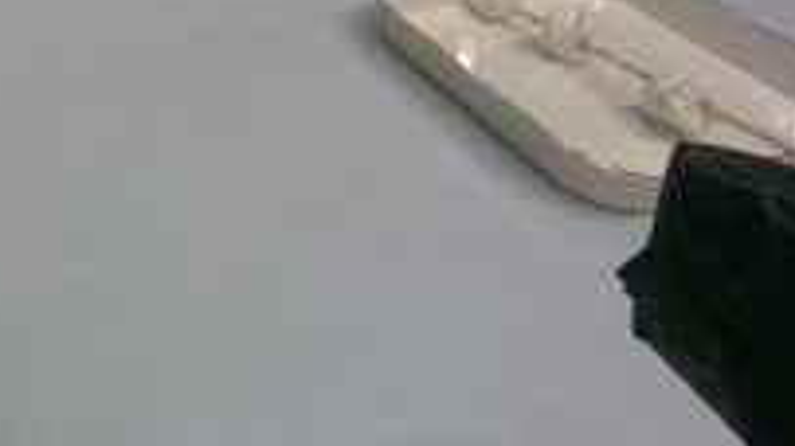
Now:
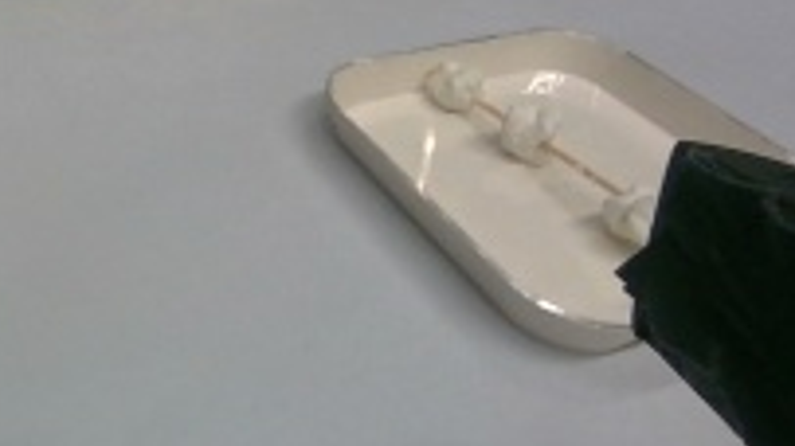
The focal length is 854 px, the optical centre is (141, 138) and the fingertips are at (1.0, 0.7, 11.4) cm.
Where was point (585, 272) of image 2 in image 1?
[626, 145]
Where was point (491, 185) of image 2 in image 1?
[535, 81]
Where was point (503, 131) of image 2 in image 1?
[543, 34]
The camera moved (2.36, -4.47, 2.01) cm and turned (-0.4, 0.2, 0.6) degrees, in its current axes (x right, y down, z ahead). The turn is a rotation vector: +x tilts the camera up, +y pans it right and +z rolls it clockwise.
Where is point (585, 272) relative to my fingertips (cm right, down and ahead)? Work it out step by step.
Match in image 1: (626, 145)
Lens distortion: small
With the camera's turn undone = (626, 145) rotated by (0.4, -0.2, -0.6) degrees = (622, 134)
Shift in y = 134 − 272 = -138 px
Pixels from centre = 134 − 138 = -4 px
Depth = (focal length × move down − pixels from centre × move ahead) ÷ shift = (854 × (-4.47) − (-4) × 2.01) ÷ (-138) = (-3817.38 − (-8.04)) ÷ (-138) = -3809.34 ÷ (-138) = 27.6 cm
Right of the camera ≈ 14.5 cm
Down from the camera ≈ 4.4 cm
From the fingertips = (right, down, depth) − fingertips = (14.5, 4.4, 27.6) − (1.0, 0.7, 11.4) = (13.5, 3.7, 16.2) cm
If I closed now, would that point be between the fingertips? no
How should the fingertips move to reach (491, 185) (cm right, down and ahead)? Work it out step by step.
Match in image 1: (535, 81)
Lens distortion: small
With the camera's turn undone = (535, 81) rotated by (0.4, -0.2, -0.6) degrees = (531, 71)
Shift in y = 71 − 185 = -114 px
Pixels from centre = 71 − 138 = -67 px
Depth = (focal length × move down − pixels from centre × move ahead) ÷ shift = (854 × (-4.47) − (-67) × 2.01) ÷ (-114) = (-3817.38 − (-134.67)) ÷ (-114) = -3682.71 ÷ (-114) = 32.3 cm
Right of the camera = (x − centre x) × depth ÷ focal length = (491 − 141) × 32.3 ÷ 854 = 13.2 cm
Down from the camera = (y − centre y) × depth ÷ focal length = (185 − 138) × 32.3 ÷ 854 = 1.8 cm
From the fingertips = (right, down, depth) − fingertips = (13.2, 1.8, 32.3) − (1.0, 0.7, 11.4) = (12.2, 1.1, 20.9) cm
If I closed now, would that point be between the fingertips? no
